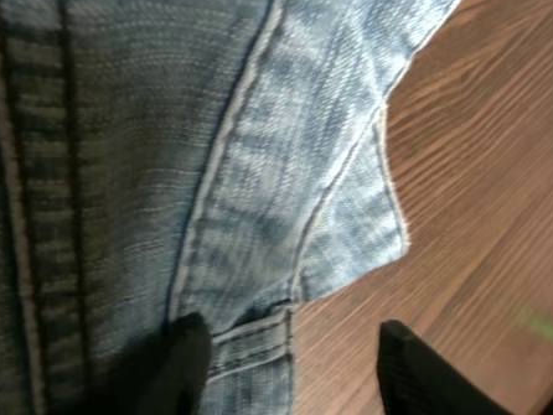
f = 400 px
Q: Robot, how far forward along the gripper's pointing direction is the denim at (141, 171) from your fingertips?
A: 0.9 in.
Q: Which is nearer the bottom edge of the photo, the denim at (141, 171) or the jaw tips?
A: The jaw tips.
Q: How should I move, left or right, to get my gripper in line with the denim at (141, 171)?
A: Left.
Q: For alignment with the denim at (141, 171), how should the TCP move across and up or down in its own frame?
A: Left: 1.5 in and up: 1.3 in.
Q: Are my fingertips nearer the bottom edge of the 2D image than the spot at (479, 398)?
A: No.
